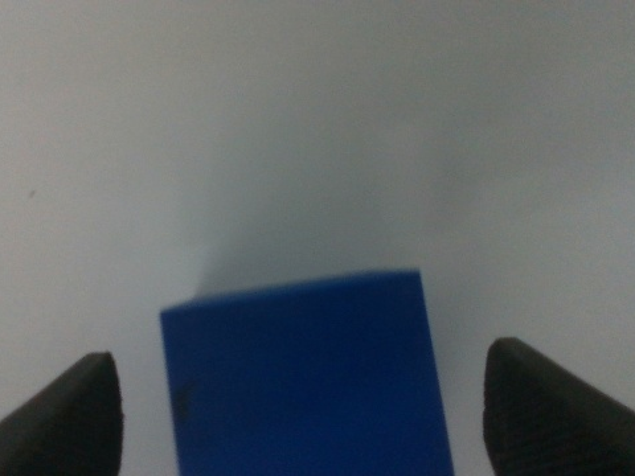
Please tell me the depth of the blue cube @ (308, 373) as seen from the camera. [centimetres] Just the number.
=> 12.2
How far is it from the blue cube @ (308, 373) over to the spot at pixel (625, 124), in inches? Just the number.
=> 4.9
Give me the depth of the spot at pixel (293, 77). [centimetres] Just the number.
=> 17.4
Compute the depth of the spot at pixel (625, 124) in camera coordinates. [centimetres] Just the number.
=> 18.0
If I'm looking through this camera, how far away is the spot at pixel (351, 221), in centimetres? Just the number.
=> 17.2
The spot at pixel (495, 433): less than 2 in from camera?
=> No
